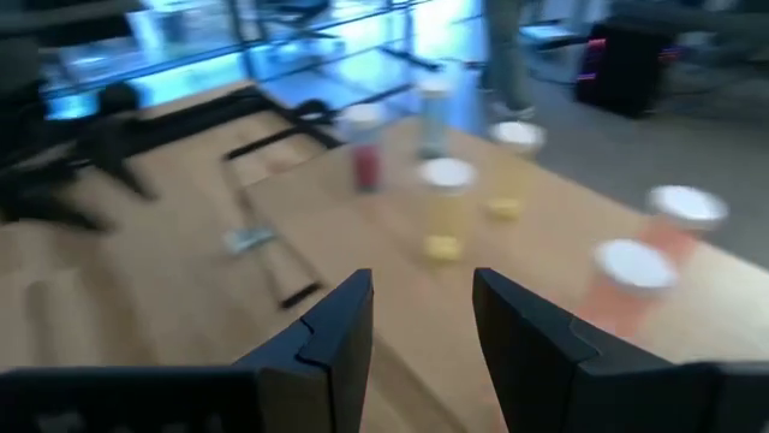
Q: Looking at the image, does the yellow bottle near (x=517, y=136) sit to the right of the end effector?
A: Yes
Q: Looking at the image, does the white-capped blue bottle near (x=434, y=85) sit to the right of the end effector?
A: Yes
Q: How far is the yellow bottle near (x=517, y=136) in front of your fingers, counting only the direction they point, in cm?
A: 14.0 centimeters.
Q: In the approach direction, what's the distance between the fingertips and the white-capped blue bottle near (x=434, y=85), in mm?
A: 214 millimeters more.
